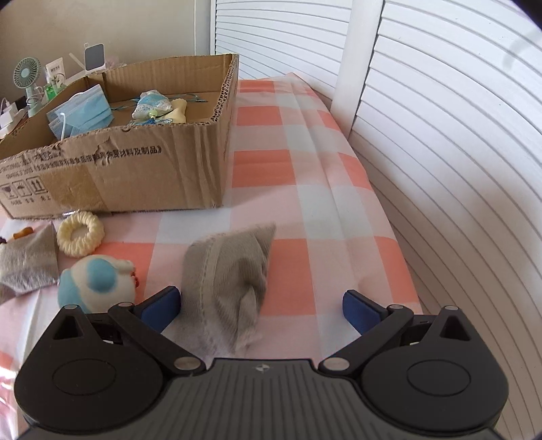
what is distance of the box seen at x=136, y=169 to the camera
Report lengths in centimetres.
Answer:
15.0 cm
From the camera, how far is the spot at pixel x=262, y=170 in centimetres?
Answer:
22.2 cm
Quick check: how far is the tasselled sachet seen at x=151, y=105 from the grey pouch seen at x=225, y=284 in centimetres?
Answer:
22.7 cm
how far between the box seen at x=136, y=169 and the spot at pixel x=384, y=248
Report lengths in centimetres.
Answer:
18.5 cm
So how far is the spot at pixel x=326, y=343 from the spot at pixel x=468, y=335 in centimetres?
Answer:
8.3 cm
